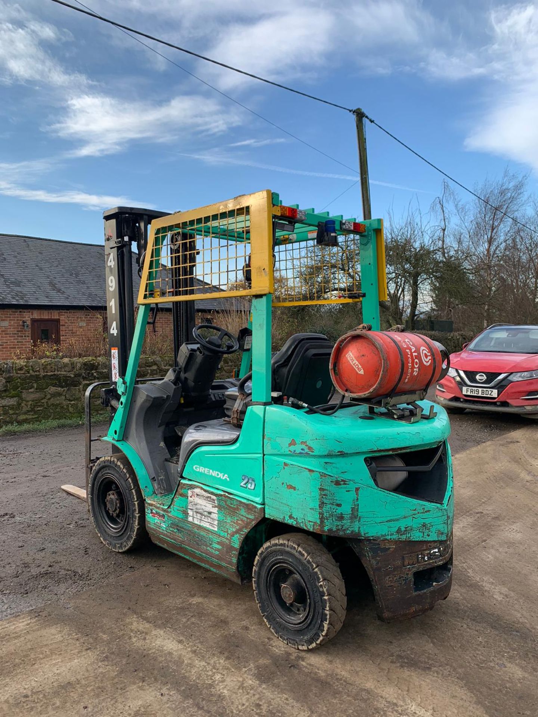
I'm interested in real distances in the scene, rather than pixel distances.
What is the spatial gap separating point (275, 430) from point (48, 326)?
64.9ft

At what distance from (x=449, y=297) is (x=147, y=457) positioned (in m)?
20.8

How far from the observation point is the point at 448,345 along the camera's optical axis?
22.4 m

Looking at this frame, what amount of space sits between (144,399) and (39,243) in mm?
22712

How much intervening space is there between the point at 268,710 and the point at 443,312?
24.6 metres

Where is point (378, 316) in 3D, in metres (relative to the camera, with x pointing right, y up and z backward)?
(0.80, 0.30, -4.16)

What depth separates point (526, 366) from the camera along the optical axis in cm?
934

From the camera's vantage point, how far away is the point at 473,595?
3.86m

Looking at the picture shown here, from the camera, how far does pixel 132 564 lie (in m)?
4.25

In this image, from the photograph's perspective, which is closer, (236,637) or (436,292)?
(236,637)

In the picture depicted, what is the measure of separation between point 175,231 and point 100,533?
247cm

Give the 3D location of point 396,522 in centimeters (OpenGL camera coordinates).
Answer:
(68, -88, -304)

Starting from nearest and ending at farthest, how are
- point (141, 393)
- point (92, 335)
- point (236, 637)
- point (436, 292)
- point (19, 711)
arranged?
point (19, 711)
point (236, 637)
point (141, 393)
point (92, 335)
point (436, 292)

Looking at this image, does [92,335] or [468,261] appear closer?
[92,335]

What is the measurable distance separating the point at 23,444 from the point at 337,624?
7392 mm

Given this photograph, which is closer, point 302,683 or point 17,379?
point 302,683

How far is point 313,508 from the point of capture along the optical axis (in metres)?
2.94

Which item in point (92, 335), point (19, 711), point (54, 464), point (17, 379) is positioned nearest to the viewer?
point (19, 711)

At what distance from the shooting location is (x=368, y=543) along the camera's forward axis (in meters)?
2.98

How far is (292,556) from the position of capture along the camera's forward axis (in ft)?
10.1

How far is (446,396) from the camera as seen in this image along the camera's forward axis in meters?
10.1

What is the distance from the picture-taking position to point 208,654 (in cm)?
307

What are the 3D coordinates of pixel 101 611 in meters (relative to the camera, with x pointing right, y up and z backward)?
(-1.04, -1.58, -3.56)
